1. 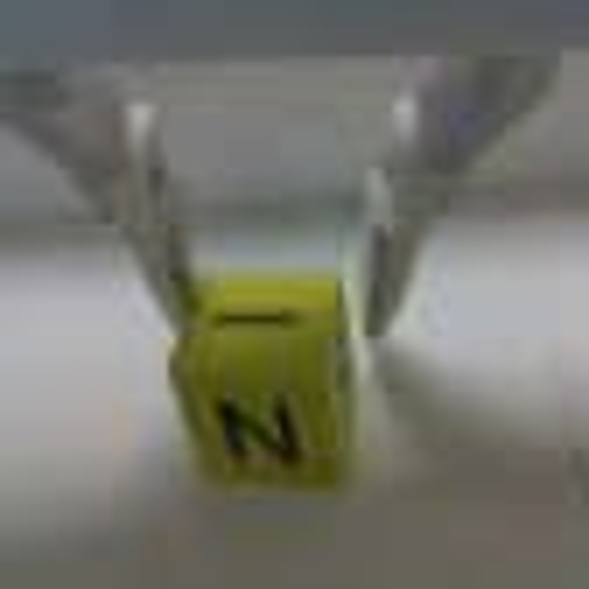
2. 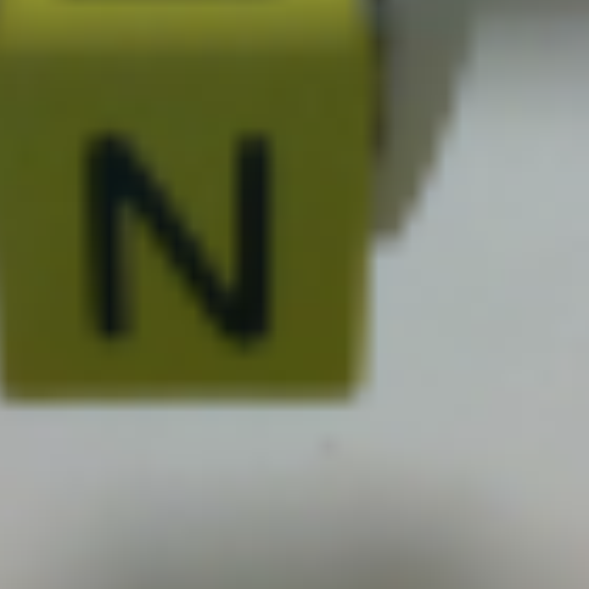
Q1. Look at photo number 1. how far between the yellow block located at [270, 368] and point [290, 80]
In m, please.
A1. 0.109 m

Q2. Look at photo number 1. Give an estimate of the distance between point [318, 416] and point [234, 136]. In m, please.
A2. 0.116 m

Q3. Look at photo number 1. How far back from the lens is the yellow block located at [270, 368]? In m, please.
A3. 0.145 m

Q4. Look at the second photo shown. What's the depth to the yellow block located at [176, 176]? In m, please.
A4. 0.192 m

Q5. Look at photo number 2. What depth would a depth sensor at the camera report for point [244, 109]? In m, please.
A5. 0.187 m

